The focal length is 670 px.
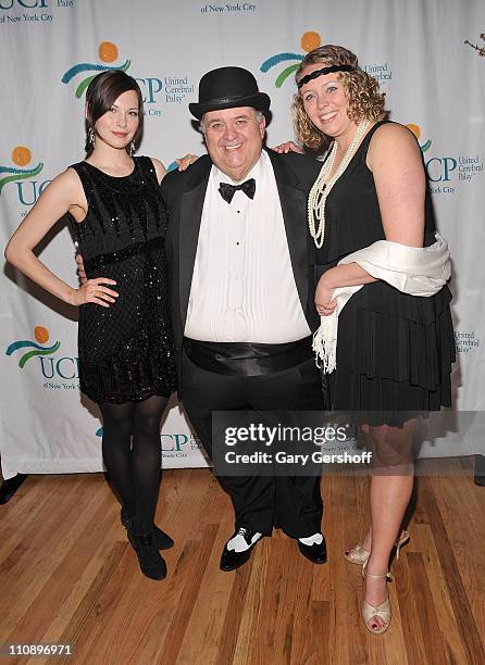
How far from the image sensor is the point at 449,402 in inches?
90.7

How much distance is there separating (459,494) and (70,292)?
2047mm

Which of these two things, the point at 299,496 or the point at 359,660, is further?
the point at 299,496

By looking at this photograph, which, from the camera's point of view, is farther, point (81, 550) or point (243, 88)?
point (81, 550)

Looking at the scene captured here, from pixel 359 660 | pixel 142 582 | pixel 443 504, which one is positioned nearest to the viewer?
pixel 359 660

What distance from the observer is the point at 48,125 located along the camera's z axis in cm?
314

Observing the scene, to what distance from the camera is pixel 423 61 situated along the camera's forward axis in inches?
119

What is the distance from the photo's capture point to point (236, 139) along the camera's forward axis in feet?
7.48

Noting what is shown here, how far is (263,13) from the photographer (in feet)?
9.88

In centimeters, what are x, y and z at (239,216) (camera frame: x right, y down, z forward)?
(-1, -42, 240)

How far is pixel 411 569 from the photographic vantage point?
2.65m

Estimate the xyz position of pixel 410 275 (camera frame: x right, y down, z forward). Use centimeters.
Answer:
(51, -17, 202)

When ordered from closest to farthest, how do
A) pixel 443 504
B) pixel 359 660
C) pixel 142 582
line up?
1. pixel 359 660
2. pixel 142 582
3. pixel 443 504

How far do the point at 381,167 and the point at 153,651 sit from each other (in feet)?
5.77

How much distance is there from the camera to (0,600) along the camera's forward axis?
256cm

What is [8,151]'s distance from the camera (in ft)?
10.5

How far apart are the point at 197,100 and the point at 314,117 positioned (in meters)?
1.10

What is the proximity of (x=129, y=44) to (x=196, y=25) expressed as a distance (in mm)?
316

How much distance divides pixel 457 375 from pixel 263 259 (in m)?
1.55

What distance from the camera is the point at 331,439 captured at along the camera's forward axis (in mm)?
3559

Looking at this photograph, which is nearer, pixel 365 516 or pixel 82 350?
pixel 82 350

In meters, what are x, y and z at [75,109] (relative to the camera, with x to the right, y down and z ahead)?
(-0.78, -1.05, 3.13)

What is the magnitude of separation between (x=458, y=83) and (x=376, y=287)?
1499 mm
